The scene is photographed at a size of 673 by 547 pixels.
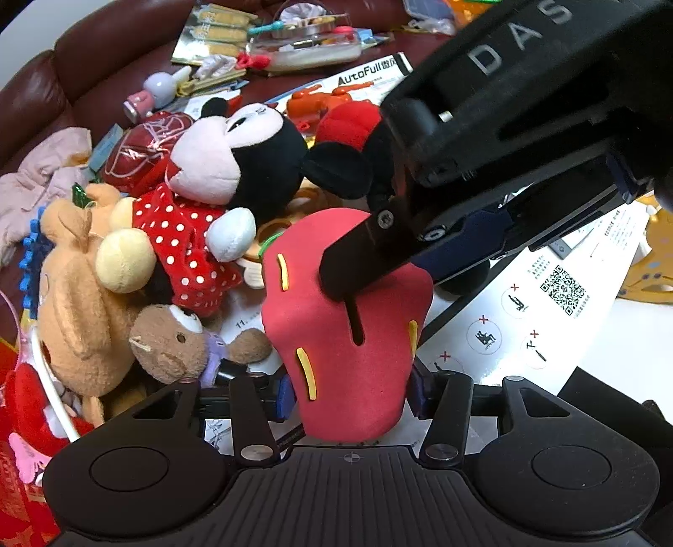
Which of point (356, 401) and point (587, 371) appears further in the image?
point (587, 371)

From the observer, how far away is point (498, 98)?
0.119 feet

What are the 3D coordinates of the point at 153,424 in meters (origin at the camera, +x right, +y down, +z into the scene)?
(-0.049, 0.035, 0.062)

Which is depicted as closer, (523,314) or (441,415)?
(441,415)

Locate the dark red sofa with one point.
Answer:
[84, 55]

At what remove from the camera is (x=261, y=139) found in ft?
0.621

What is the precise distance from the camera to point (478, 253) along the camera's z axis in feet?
0.408

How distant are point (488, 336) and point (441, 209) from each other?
0.203 m

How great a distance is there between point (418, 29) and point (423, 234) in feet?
3.994

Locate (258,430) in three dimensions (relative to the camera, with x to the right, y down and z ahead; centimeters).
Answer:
(-2.2, 3.6, 7.0)

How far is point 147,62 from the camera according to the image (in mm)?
611

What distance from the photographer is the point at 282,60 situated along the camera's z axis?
1.992 feet

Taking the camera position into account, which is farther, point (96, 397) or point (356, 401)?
point (96, 397)

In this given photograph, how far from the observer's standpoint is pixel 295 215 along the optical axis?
9.86 inches

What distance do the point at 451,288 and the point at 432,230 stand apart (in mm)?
190

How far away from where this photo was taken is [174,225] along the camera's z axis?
0.546 ft

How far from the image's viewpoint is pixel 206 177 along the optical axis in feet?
0.586

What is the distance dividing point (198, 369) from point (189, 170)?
127 mm
